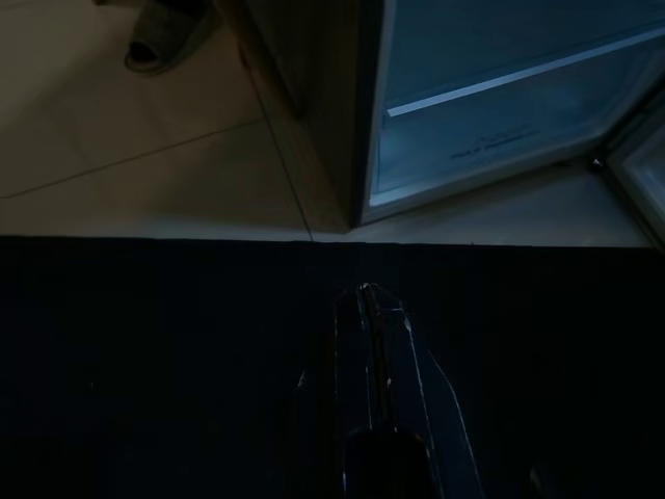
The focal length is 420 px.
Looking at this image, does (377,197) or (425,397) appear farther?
(377,197)

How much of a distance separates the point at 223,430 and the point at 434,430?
65.4 cm

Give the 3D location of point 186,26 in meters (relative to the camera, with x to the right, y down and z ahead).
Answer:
(-0.327, -0.502, 0.937)

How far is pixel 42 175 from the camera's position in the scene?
2.806ft

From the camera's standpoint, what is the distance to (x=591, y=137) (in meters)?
0.759

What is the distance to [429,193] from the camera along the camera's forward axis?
732mm

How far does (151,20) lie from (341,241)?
649mm

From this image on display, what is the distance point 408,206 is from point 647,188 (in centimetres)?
40.0

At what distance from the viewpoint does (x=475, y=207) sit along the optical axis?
788 mm

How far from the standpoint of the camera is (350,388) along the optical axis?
2.84 inches

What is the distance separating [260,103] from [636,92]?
680 mm

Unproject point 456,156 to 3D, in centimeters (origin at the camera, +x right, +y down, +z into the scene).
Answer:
(20.5, -15.8, 70.1)

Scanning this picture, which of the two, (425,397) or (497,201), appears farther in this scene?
(497,201)

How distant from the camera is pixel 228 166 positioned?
84.6 cm

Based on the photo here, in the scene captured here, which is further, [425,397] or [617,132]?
[617,132]

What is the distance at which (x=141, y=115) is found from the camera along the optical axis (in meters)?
0.897

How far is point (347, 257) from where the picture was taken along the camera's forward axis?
75.3cm

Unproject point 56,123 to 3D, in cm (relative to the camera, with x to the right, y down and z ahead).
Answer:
(-59.1, -27.4, 89.6)

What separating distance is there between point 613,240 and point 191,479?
0.808 meters

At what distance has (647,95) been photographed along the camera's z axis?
2.186ft

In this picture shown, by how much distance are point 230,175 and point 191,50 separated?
1.154ft
